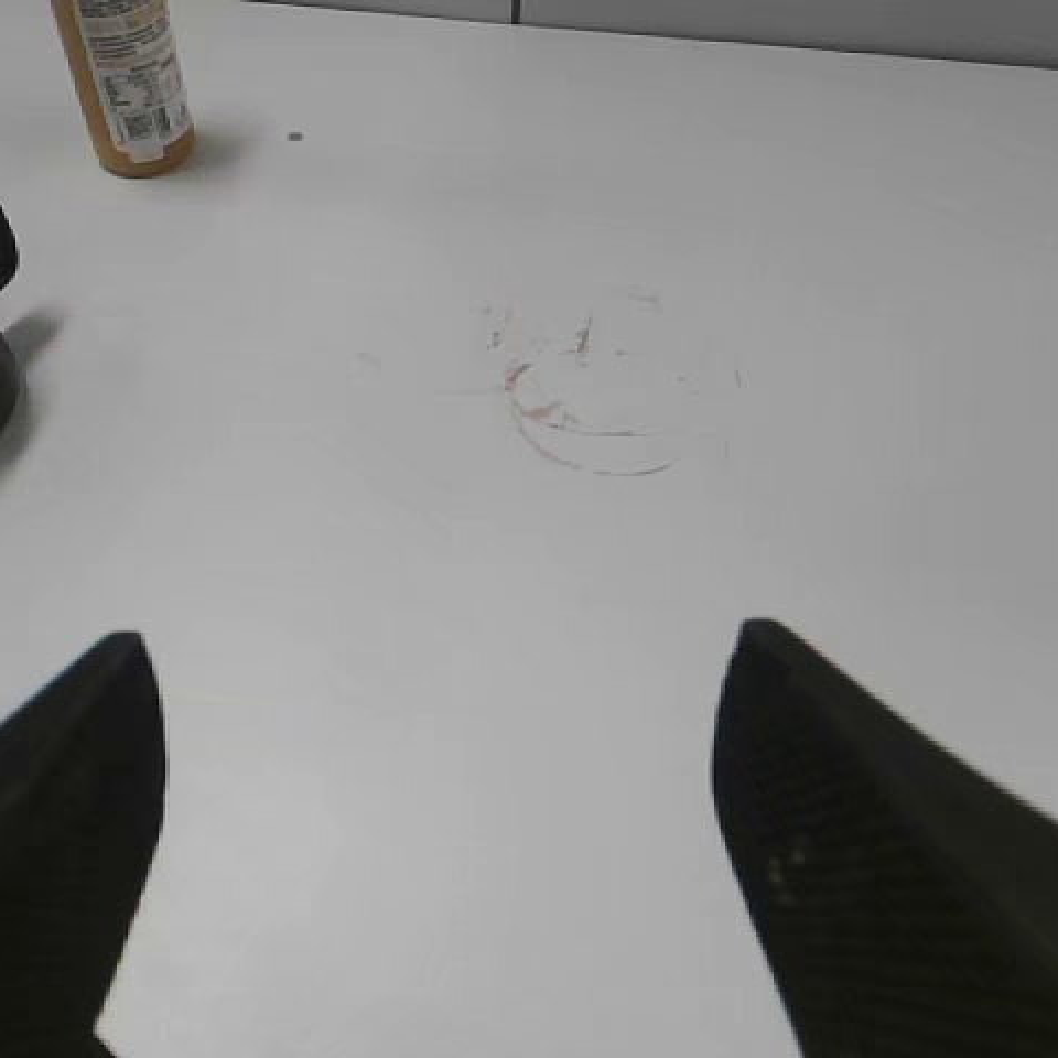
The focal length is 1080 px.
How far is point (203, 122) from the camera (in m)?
0.58
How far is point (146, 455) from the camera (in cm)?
42.5
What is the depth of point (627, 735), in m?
0.35
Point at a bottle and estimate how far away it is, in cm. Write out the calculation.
Location: (122, 49)
Edge pixels: (77, 93), (178, 71)
Size in the image = √((178 − 77)² + (93 − 71)²) = 103 px
Actual size ≈ 4.8 cm
Depth = focal length × actual size / size in the image = 1080 × 4.8 / 103 = 50.3 cm
